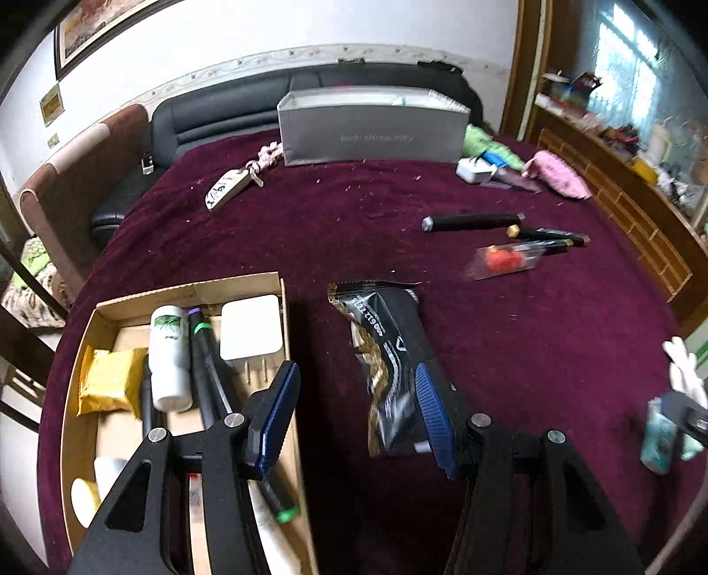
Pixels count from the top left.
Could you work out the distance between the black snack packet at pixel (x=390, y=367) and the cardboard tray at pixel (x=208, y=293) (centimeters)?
Around 14.8 centimeters
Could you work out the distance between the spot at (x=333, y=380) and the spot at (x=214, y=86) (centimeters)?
Around 157.7 centimeters
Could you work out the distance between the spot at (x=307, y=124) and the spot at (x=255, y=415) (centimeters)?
Around 37.5 centimeters
